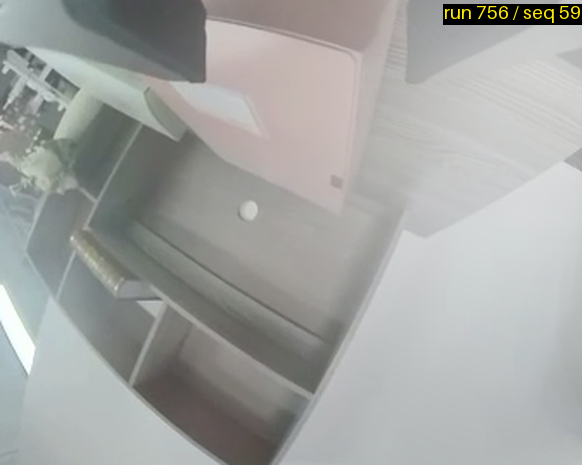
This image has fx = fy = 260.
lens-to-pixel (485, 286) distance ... 18.3 inches
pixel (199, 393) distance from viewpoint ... 21.6 inches
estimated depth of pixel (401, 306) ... 19.7 inches
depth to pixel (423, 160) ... 9.2 inches
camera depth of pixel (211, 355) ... 22.1 inches
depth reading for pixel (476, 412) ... 16.8 inches
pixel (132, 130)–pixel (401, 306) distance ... 35.9 inches
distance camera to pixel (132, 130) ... 29.0 inches
